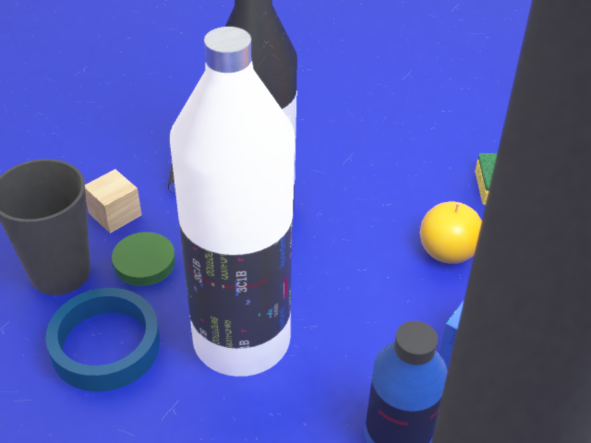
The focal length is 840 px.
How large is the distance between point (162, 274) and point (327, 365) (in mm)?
183

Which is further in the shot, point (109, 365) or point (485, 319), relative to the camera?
point (109, 365)

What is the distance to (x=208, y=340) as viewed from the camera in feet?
2.306

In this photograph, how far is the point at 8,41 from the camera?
1090 mm

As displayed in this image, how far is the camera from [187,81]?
1033 millimetres

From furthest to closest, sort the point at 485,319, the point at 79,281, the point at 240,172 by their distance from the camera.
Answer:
1. the point at 79,281
2. the point at 240,172
3. the point at 485,319

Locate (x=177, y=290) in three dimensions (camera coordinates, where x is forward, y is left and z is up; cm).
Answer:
(79.5, 11.2, -6.5)

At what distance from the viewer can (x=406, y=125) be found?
979 mm

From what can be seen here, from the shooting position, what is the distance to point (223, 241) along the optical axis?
0.608 meters

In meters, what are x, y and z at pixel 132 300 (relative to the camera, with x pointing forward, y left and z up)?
(0.754, 0.147, -0.071)

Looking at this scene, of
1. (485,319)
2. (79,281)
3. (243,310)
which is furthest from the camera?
(79,281)

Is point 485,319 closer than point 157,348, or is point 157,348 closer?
point 485,319

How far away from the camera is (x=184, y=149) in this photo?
1.871 ft

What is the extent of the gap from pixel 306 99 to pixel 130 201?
278 mm

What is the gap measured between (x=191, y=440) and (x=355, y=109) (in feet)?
1.548

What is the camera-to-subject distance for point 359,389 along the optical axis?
719mm

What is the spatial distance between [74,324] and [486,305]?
51.9 cm

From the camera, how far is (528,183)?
0.277m

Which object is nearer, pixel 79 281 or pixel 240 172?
pixel 240 172

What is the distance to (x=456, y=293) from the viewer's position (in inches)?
31.41

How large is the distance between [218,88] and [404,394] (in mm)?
255

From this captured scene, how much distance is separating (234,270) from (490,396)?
31.6cm

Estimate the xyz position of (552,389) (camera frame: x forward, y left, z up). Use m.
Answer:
(0.323, -0.099, -0.065)
